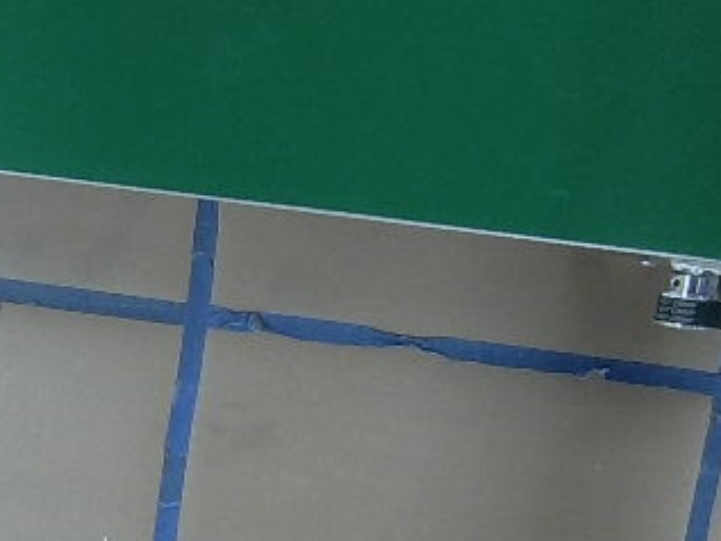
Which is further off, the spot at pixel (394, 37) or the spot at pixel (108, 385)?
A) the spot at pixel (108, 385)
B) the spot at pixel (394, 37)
A
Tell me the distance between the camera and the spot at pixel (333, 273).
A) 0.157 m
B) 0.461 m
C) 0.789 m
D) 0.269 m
B
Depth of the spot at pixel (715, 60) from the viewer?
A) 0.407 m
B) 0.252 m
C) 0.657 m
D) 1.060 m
A
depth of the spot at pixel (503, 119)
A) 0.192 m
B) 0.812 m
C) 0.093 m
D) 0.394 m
D
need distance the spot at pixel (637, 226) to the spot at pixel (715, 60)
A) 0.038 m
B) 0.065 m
B
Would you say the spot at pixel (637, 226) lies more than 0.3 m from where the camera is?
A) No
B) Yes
B
